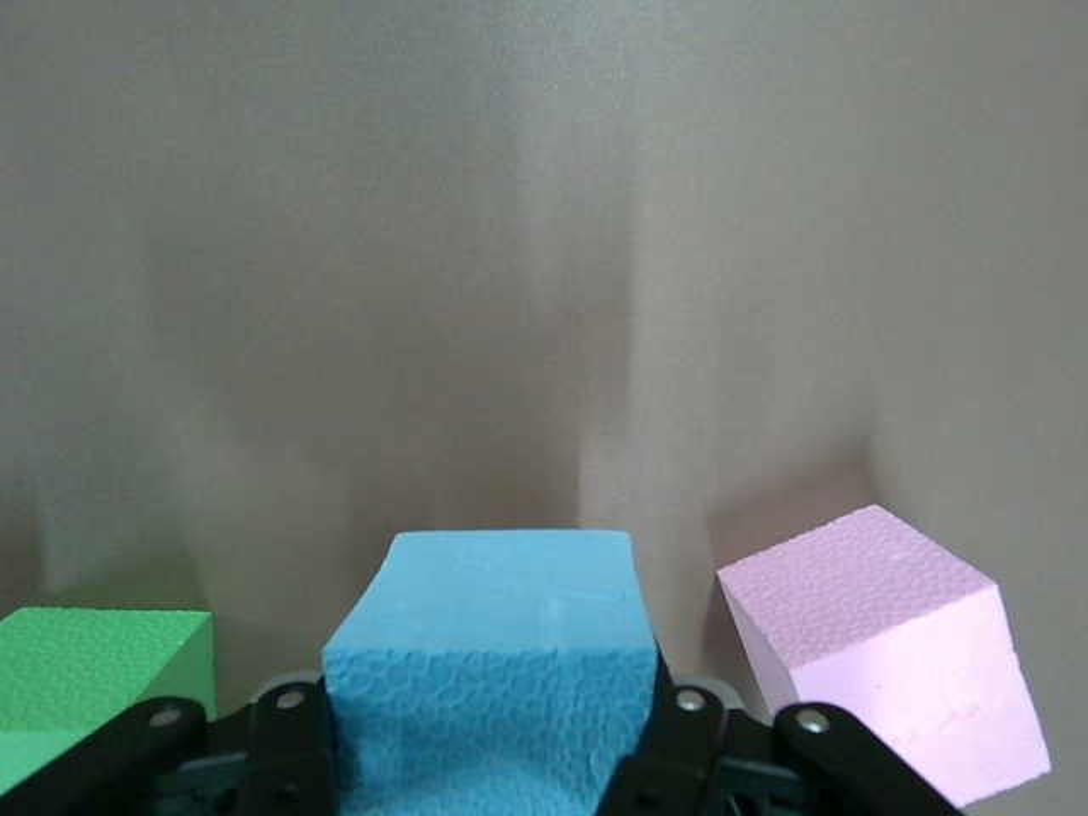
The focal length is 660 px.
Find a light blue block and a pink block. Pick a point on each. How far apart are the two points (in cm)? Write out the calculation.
Light blue block: at (493, 662), depth: about 11.1 cm
Pink block: at (862, 619), depth: about 17.8 cm
Difference in the image plane: about 9.6 cm
Depth difference = 17.8 - 11.1 = 6.7 cm
Straight-line distance = sqrt(difference in the image plane^2 + depth difference^2) = sqrt(9.6^2 + 6.7^2) = 11.7 cm
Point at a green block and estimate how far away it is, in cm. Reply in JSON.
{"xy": [77, 667], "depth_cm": 18.5}
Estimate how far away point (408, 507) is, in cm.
21.4
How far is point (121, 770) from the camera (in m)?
0.094
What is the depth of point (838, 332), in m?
0.212
